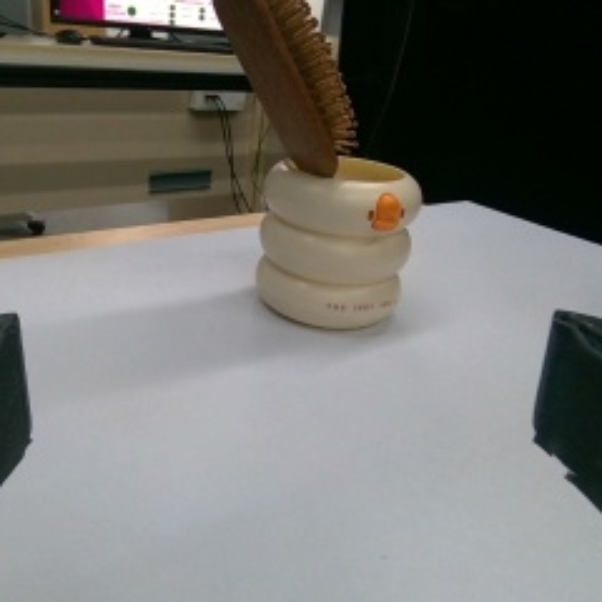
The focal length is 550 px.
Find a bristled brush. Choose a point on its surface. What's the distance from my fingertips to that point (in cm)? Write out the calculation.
Where the fingertips would meet: pixel (267, 337), depth: about 11.4 cm
Bristled brush: pixel (282, 46), depth: about 28.2 cm
Ahead = object depth - fingertip depth = 28.2 - 11.4 = 16.8 cm
Right of the fingertips: about 2.2 cm
Down from the fingertips: about -14.0 cm
Straight-line distance = sqrt(ahead^2 + right^2 + down^2) = sqrt(16.8^2 + 2.2^2 + (-14.0)^2) = 22.0 cm
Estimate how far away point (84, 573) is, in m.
0.189
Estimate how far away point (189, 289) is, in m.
0.407
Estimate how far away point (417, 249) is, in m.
0.534
